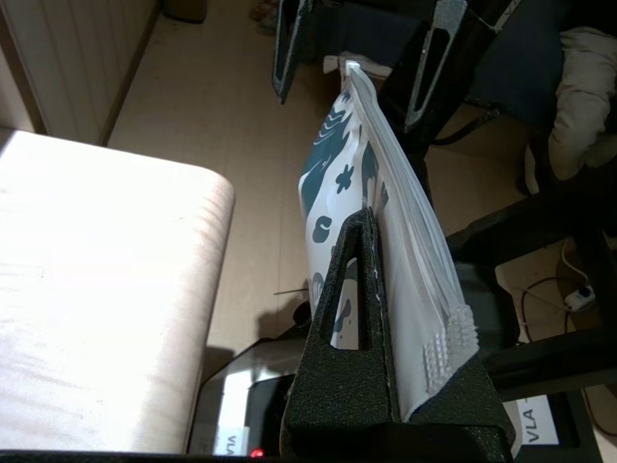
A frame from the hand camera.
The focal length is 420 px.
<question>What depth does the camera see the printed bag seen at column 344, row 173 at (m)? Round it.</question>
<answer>Somewhere near 0.15 metres.</answer>
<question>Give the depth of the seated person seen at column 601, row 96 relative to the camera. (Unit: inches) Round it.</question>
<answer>54 inches, roughly.</answer>
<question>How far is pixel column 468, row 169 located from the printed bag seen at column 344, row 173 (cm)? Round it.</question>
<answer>approx 177 centimetres</answer>
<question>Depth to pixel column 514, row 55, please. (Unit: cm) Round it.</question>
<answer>Close to 142 centimetres.</answer>
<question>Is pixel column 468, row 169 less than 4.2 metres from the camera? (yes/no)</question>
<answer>yes</answer>
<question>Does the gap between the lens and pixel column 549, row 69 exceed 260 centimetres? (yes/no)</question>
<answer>no</answer>
